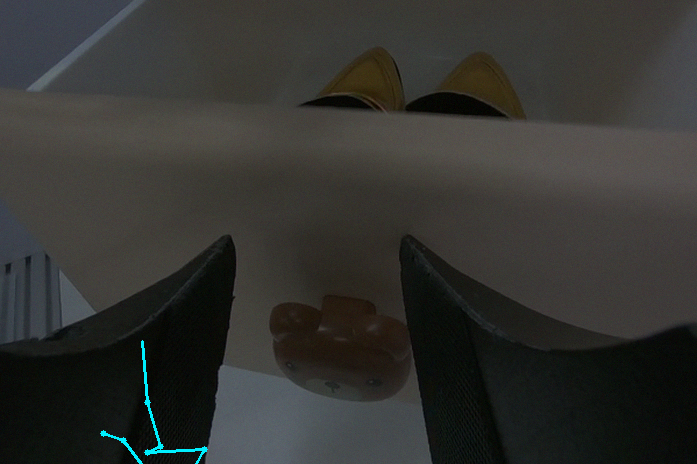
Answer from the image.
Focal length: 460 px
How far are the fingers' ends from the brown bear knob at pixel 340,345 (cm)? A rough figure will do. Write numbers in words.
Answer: four centimetres
